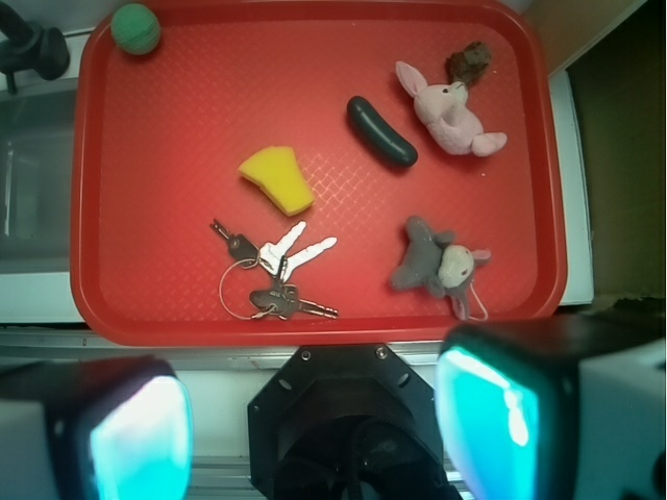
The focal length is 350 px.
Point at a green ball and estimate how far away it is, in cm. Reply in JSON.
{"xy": [137, 27], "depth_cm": 26.6}
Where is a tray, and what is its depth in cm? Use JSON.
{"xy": [157, 324], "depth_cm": 27.5}
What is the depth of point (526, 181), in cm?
29.7
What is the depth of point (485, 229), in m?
0.29
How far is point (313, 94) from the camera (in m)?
0.30
